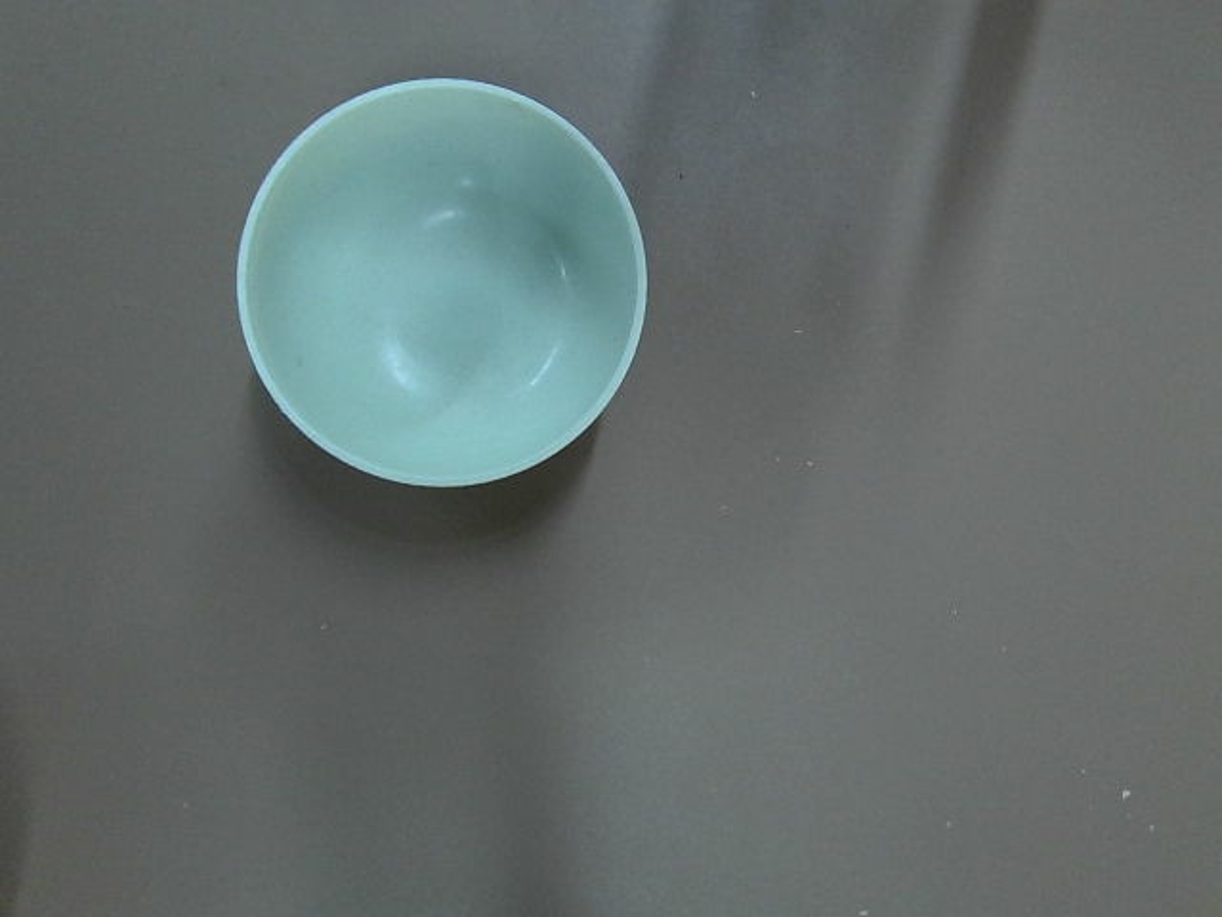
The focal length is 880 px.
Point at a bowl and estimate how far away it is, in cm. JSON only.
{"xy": [443, 253], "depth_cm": 34.3}
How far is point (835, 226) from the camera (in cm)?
35.3
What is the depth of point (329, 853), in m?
0.343
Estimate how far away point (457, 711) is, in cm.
34.6
